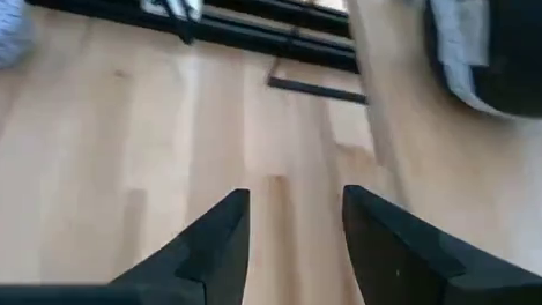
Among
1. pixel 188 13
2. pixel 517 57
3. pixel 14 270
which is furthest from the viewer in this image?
pixel 188 13

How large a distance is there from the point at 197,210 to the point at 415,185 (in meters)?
0.164

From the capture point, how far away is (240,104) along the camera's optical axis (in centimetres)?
34.4

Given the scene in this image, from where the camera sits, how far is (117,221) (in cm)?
25.5

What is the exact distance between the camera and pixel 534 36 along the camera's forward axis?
15.1 centimetres

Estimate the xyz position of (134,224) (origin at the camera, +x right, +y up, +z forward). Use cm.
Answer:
(-9.4, -5.0, 25.8)

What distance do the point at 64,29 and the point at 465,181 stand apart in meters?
0.330

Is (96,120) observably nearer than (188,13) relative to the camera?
Yes

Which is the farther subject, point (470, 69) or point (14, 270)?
point (14, 270)

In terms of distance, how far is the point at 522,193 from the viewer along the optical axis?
7.23 inches

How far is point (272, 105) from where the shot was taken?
0.356m

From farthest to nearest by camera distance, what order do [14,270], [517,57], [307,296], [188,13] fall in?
[188,13] → [307,296] → [14,270] → [517,57]

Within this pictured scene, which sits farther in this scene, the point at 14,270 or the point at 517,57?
the point at 14,270

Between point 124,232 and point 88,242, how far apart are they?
0.074ft

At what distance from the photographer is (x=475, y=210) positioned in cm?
17.1

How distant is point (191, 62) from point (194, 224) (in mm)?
295

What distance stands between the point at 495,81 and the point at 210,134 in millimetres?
212

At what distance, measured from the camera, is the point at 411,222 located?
8.3cm

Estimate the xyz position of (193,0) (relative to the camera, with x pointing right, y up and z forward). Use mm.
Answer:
(-77, 150, 365)

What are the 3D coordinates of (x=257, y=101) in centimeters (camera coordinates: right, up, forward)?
(-1.3, 4.8, 35.2)

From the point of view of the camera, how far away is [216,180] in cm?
29.7

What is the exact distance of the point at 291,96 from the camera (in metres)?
0.371

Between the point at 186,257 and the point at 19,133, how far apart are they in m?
0.260
